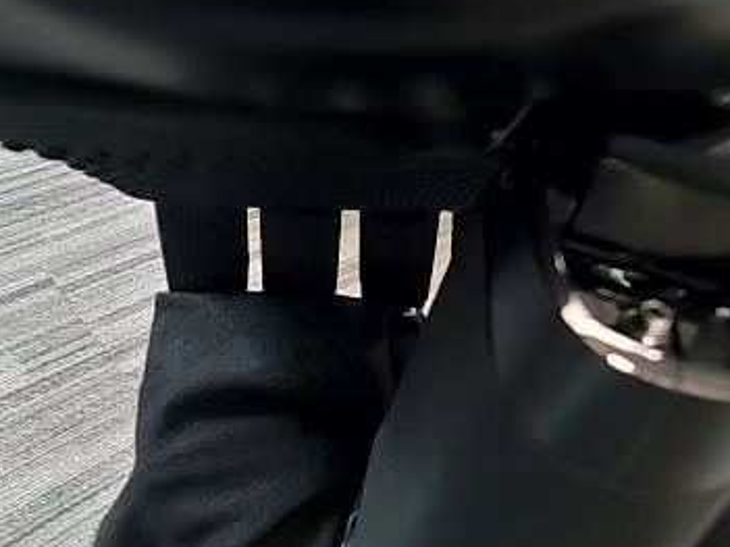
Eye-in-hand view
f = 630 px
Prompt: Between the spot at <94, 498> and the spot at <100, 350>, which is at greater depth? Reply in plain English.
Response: The spot at <100, 350>, I'd say.

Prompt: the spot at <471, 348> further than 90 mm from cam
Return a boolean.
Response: false

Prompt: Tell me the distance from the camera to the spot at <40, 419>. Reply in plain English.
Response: Around 550 mm.

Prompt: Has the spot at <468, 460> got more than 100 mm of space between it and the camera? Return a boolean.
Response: false

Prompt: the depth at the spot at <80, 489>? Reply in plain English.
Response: That's 524 mm.

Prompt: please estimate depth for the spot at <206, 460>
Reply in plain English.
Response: Maybe 105 mm.

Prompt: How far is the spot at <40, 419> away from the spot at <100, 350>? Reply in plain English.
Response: About 83 mm, straight-line.

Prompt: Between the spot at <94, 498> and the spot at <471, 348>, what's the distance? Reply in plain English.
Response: Around 550 mm, point to point.

